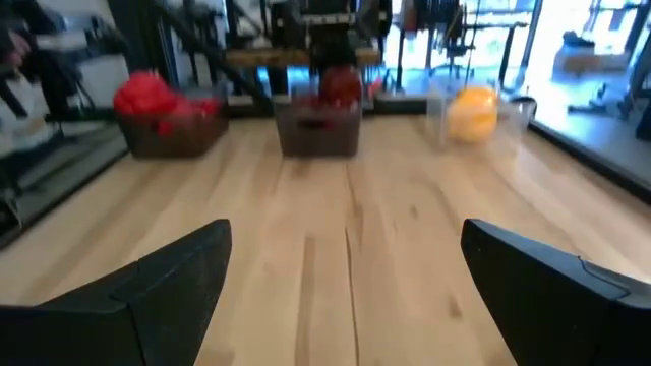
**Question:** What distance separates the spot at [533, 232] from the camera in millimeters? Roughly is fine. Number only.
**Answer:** 353

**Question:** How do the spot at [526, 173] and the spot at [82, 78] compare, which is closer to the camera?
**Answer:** spot at [526, 173]

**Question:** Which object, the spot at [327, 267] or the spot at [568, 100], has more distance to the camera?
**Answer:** spot at [568, 100]

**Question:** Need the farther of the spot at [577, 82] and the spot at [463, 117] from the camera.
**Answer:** spot at [577, 82]

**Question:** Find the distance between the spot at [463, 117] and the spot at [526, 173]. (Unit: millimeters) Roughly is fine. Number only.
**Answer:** 127

